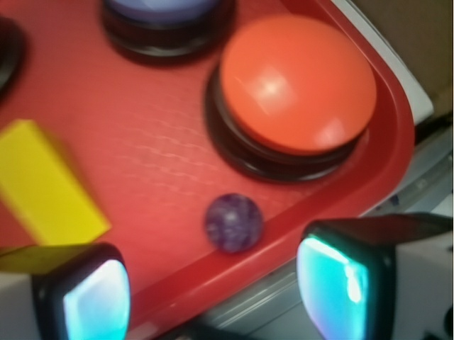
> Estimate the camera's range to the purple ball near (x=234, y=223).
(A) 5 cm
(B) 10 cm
B
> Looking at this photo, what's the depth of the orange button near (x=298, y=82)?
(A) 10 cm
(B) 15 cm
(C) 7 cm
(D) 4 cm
A
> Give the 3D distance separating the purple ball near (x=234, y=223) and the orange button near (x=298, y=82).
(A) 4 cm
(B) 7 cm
B
